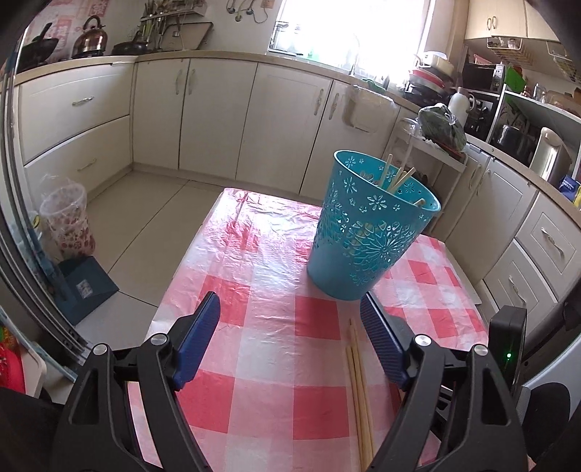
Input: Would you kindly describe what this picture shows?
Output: A black two-fingered gripper reaches over a red-and-white covered table holding a teal basket and some thin wooden sticks, in a kitchen with pale cabinets.
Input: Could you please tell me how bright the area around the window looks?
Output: The window area is very bright and looks washed out.
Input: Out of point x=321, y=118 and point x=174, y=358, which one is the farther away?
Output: point x=321, y=118
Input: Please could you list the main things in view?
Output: Gripper, basket, sticks, table, cabinets, kettle, window
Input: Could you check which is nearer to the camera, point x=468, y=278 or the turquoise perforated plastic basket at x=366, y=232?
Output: turquoise perforated plastic basket at x=366, y=232
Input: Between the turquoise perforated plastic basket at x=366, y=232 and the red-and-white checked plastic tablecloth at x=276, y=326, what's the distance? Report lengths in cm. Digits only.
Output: 13.5
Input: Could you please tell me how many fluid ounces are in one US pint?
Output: 16 fluid ounces
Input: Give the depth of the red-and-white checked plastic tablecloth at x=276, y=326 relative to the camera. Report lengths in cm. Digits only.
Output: 22.5
